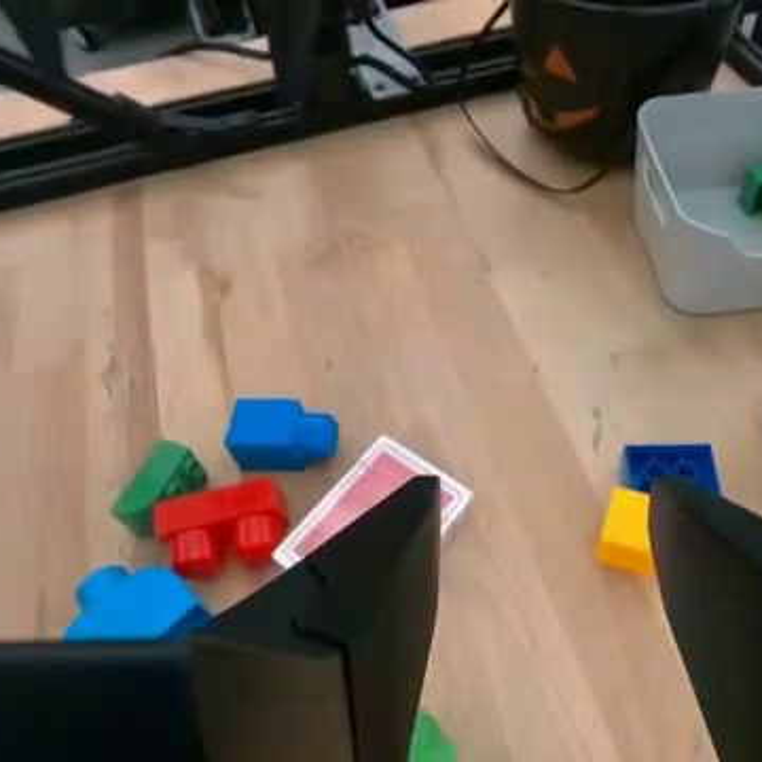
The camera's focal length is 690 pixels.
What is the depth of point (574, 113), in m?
0.51
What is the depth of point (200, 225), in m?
0.53
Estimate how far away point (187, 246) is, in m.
0.52
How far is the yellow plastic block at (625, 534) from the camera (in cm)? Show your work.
Actual size ~ 4.0 cm
Edges: (625, 490), (625, 568)
Apparent size = 568 - 490 = 78 px
Depth = focal length * actual size / apparent size = 690 * 4.0 / 78 = 35.4 cm
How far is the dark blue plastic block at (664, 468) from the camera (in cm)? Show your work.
Actual size ~ 5.2 cm
Edges: (621, 468), (716, 468)
Apparent size = 716 - 621 = 95 px
Depth = focal length * actual size / apparent size = 690 * 5.2 / 95 = 37.8 cm
